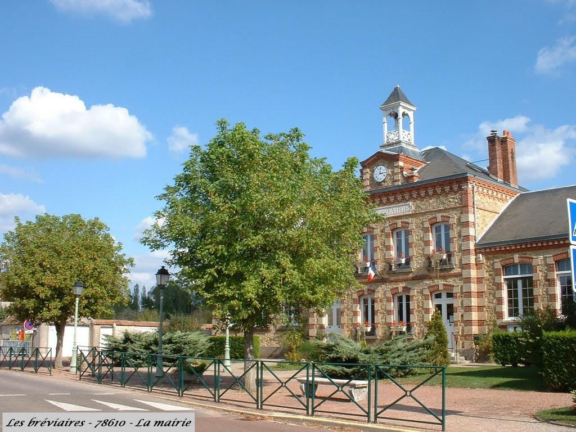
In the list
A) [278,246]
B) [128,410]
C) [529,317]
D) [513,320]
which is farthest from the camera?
[513,320]

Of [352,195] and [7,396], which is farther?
[352,195]

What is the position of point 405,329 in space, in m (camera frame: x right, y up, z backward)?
(5.08, -4.94, -26.88)

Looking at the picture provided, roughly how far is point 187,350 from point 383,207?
11791 mm

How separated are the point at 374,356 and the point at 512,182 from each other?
14193 millimetres

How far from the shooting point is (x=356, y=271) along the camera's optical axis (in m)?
28.9

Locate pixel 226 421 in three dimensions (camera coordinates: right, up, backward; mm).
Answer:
(-1117, -3763, -11352)

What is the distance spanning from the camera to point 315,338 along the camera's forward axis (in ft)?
87.7

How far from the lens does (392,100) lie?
30.3m

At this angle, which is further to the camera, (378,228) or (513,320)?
(378,228)

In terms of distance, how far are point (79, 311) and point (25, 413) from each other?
13.8 meters

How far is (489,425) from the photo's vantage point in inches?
423

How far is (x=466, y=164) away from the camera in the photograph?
28656 mm

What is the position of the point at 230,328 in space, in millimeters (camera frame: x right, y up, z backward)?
(-1602, -3119, -17234)

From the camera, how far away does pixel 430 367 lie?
10305 millimetres

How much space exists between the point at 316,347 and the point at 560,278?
10086 mm

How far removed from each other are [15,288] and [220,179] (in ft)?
40.5

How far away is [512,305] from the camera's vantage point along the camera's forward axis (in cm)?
2455

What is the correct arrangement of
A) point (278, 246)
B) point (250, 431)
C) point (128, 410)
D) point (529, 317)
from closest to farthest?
point (250, 431), point (128, 410), point (278, 246), point (529, 317)

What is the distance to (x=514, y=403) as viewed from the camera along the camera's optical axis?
13375 millimetres

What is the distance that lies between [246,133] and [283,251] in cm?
326

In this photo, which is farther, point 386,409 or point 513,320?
point 513,320

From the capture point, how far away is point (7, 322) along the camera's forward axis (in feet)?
131
